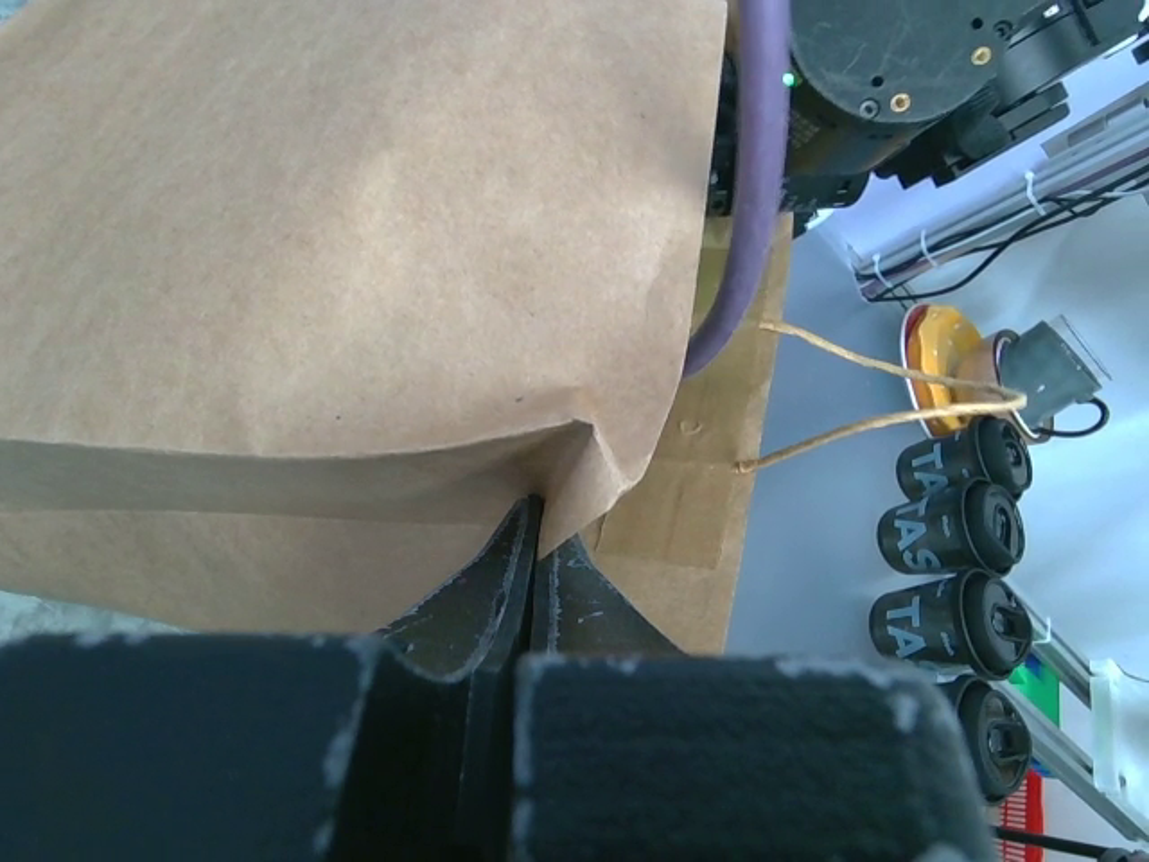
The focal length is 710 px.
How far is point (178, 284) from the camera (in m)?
0.15
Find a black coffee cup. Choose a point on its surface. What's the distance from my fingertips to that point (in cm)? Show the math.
Where the fingertips would meet: pixel (544, 519), depth ≈ 14.9 cm
Black coffee cup: pixel (963, 528), depth ≈ 59.8 cm
Ahead = object depth - fingertip depth = 59.8 - 14.9 = 44.9 cm
Right of the fingertips ≈ 34.1 cm
Down from the fingertips ≈ 6.2 cm
Straight-line distance = √(ahead² + right² + down²) = √(44.9² + 34.1² + 6.2²) = 56.7 cm
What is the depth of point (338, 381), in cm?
14.0
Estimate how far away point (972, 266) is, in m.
0.77
